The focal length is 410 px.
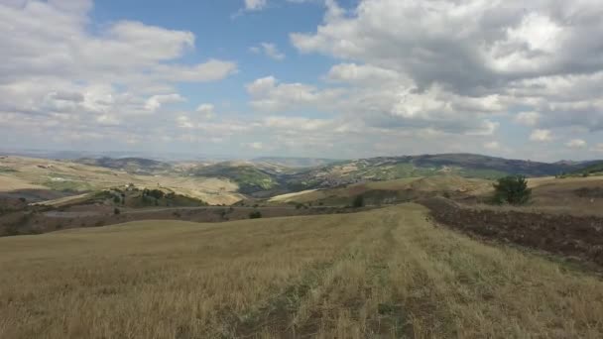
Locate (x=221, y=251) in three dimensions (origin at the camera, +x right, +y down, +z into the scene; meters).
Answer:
(-5.84, 5.98, 29.64)

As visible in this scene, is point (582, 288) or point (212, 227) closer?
point (582, 288)

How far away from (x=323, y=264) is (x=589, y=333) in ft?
38.2

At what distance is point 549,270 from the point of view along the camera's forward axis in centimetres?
1526

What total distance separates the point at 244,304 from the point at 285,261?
846cm

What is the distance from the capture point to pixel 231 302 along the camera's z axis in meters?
11.8

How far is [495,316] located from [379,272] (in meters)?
6.78

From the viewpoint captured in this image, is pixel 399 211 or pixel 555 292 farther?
pixel 399 211

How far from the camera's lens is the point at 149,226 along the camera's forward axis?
7431 centimetres

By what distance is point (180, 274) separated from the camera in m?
18.2

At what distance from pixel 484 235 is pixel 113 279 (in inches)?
1006

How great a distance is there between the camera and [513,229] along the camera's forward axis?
32.3 m

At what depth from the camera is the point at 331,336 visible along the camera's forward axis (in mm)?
8609

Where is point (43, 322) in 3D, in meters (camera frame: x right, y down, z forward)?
(-6.37, 3.78, 10.00)

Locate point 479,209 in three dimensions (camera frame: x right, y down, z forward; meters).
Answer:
(25.85, 5.83, 58.88)

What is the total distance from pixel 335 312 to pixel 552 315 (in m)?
5.05

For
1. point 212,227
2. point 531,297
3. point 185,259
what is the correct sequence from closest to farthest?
point 531,297
point 185,259
point 212,227

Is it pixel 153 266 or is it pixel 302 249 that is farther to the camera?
pixel 302 249

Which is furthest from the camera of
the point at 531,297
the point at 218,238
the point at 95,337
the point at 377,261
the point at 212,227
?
the point at 212,227

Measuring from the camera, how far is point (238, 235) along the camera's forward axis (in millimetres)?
42594

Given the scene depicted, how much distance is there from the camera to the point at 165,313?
10516mm

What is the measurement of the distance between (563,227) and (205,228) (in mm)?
44524

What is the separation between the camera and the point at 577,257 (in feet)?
63.7
